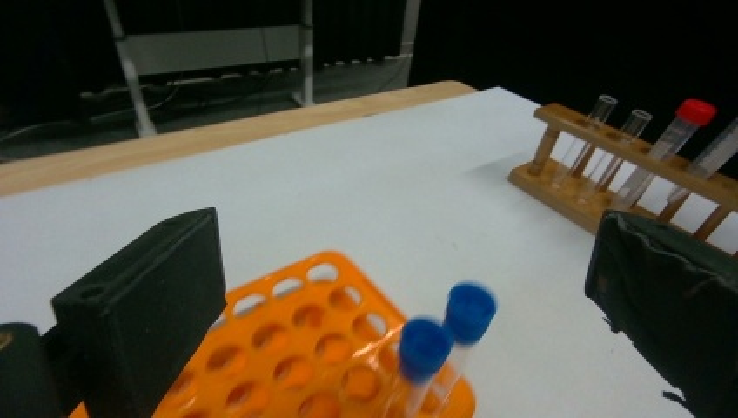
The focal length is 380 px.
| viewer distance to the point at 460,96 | 602 mm. |
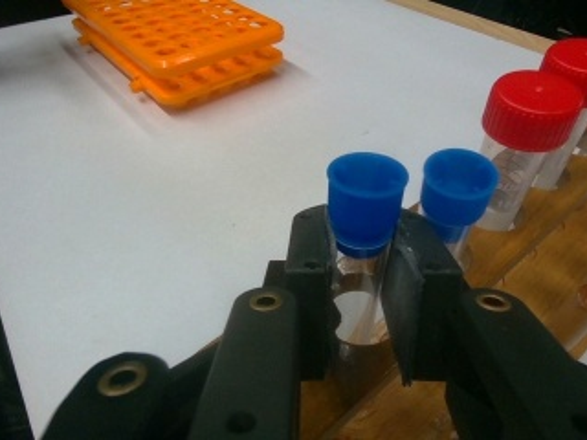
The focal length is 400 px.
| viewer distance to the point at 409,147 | 295 mm. |
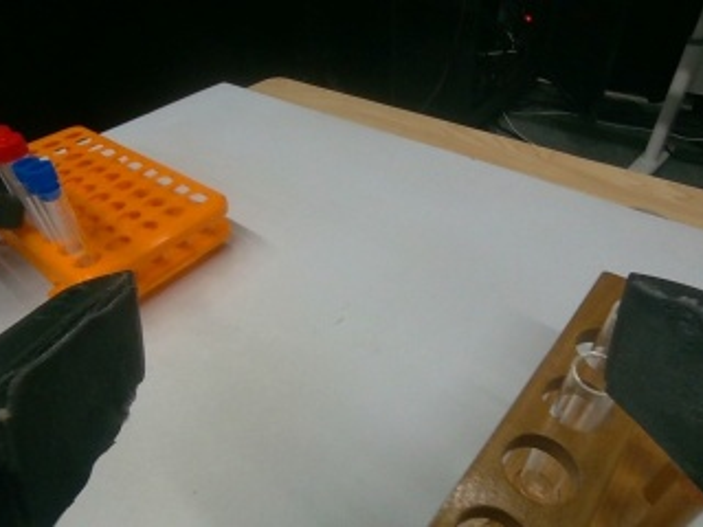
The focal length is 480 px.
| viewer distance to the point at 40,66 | 939 mm. |
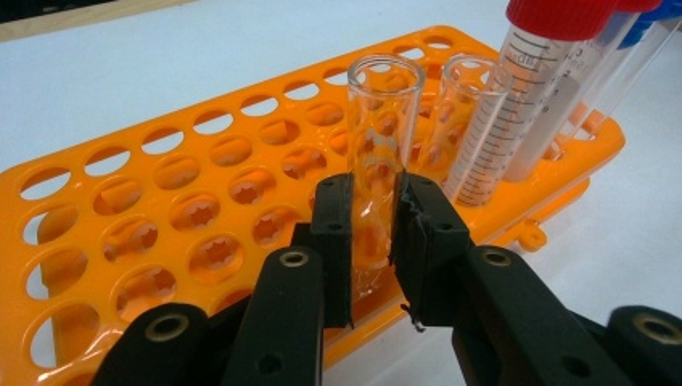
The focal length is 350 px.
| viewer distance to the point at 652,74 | 265 mm. |
